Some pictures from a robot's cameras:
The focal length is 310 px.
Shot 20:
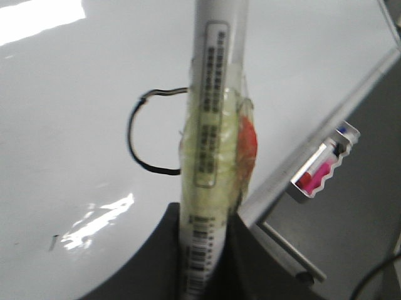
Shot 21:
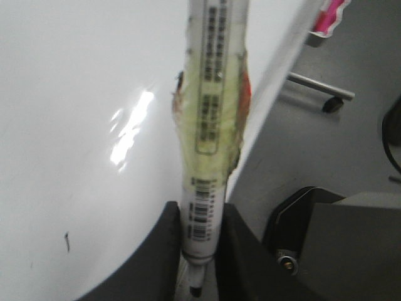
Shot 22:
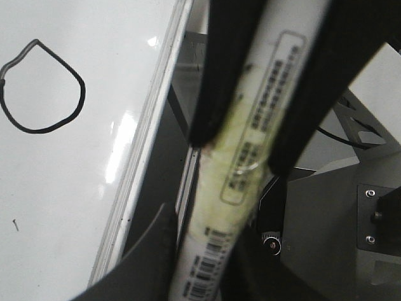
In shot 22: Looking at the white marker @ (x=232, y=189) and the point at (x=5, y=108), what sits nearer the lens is the white marker @ (x=232, y=189).
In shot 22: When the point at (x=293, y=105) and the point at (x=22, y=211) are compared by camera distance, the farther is the point at (x=22, y=211).
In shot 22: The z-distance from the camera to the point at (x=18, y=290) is 23 cm.
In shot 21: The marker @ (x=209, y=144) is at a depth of 8 cm.
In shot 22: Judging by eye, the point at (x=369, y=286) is 39 cm from the camera.
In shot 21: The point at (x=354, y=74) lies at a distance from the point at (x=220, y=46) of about 141 cm.
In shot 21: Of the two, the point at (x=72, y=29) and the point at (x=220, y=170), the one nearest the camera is the point at (x=220, y=170).
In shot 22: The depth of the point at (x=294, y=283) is 7 cm.
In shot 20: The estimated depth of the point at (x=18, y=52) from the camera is 18 cm.
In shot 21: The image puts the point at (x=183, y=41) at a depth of 21 cm.
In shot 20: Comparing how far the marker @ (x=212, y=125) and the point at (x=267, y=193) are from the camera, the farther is the point at (x=267, y=193).
